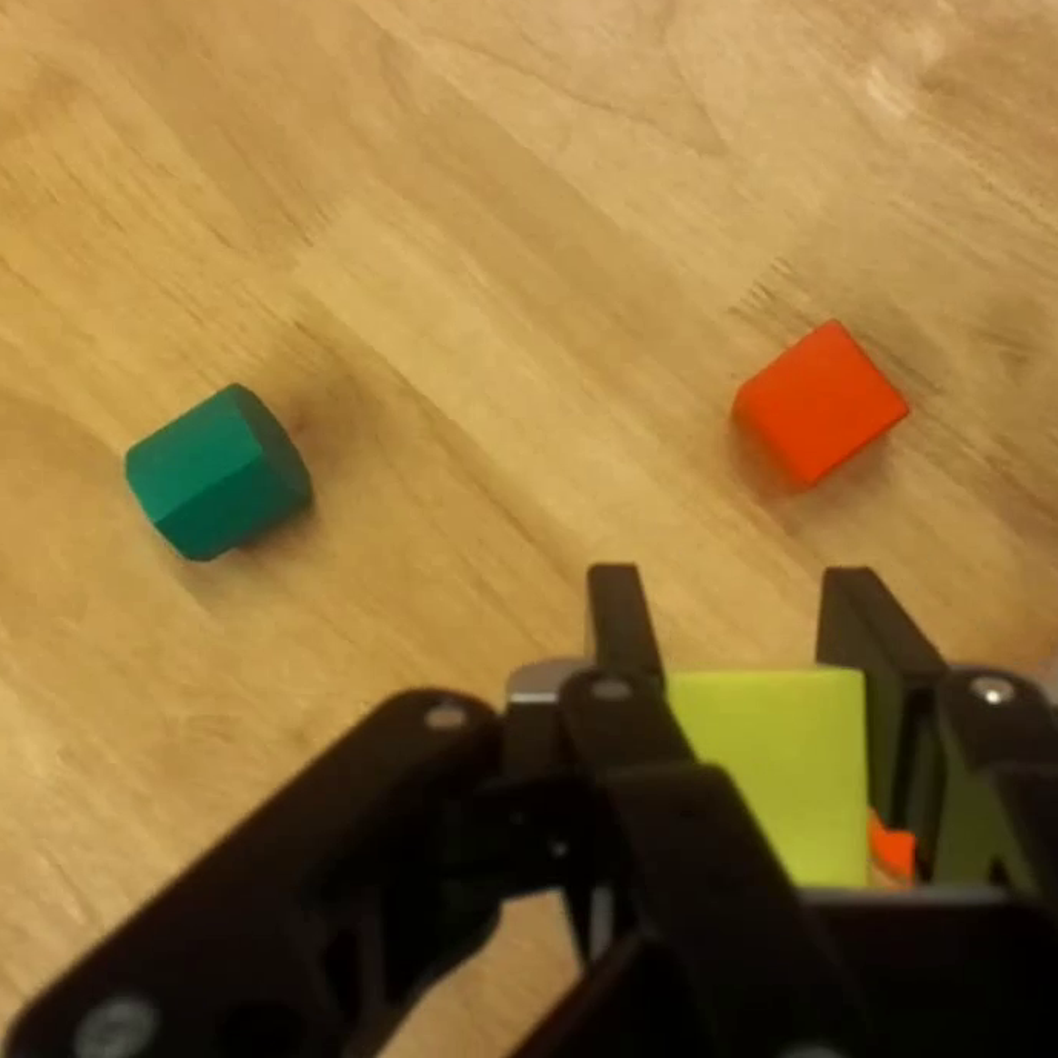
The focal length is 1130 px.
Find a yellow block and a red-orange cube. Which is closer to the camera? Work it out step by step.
Yellow block: pixel (771, 751), depth ≈ 14.4 cm
Red-orange cube: pixel (819, 407), depth ≈ 29.7 cm
Depths: 14.4 < 29.7
Closer to the camera: yellow block
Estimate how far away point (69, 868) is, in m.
0.34
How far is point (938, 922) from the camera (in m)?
0.09
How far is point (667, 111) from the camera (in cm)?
33.8
